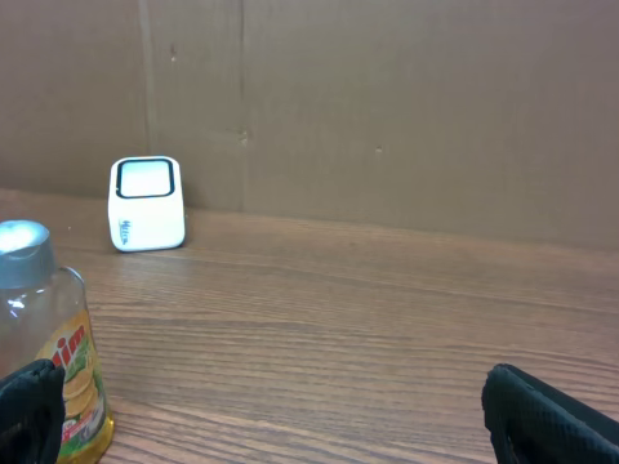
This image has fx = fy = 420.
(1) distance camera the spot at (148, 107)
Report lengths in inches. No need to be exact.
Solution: 24
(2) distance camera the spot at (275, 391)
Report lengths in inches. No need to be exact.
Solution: 13
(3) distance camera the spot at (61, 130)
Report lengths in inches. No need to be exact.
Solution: 25
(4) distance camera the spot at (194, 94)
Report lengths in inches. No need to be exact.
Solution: 23
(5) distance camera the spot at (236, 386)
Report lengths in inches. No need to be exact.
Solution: 13
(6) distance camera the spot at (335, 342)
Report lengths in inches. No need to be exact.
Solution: 15
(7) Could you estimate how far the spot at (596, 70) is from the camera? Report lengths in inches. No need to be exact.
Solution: 20
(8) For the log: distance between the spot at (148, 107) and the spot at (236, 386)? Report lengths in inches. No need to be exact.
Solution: 18
